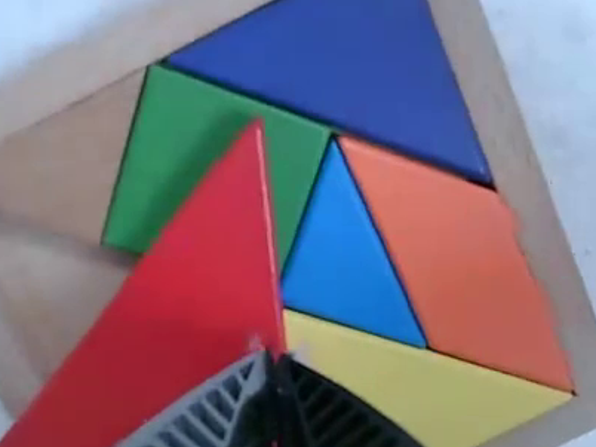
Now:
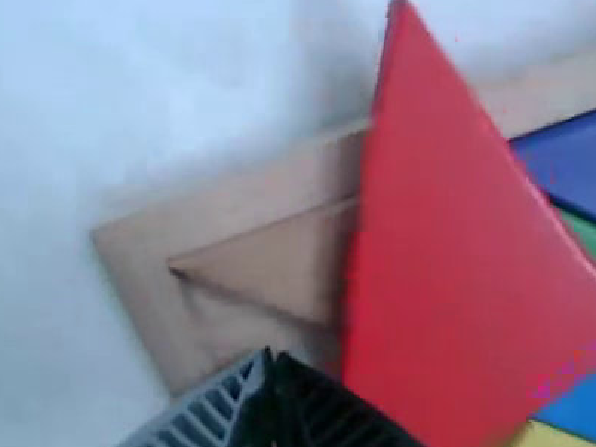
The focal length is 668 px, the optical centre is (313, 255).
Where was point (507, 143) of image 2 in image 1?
[189, 40]
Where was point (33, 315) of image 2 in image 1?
out of view
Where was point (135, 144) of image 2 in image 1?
out of view
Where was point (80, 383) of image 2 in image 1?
out of view
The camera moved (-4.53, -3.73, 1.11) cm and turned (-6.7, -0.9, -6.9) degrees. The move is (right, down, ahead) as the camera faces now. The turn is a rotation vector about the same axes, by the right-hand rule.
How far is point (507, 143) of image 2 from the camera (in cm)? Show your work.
Same point in image 1: (189, 40)
Lens distortion: small
With the camera's turn undone = (189, 40) rotated by (6.7, 0.9, 6.9) degrees = (227, -63)
Parallax in x = 227 - 507 = -280 px
Pixels from centre = 227 - 313 = -86 px
Depth = (focal length * move right - pixels from centre * move ahead) / parallax = (668 * (-4.53) - (-86) * 1.11) / (-280) = (-3026.04 - (-95.46)) / (-280) = -2930.58 / (-280) = 10.5 cm
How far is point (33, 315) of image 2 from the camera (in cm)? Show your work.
Same point in image 1: out of view, so can't triangulate
Depth by eye: about 12.5 cm
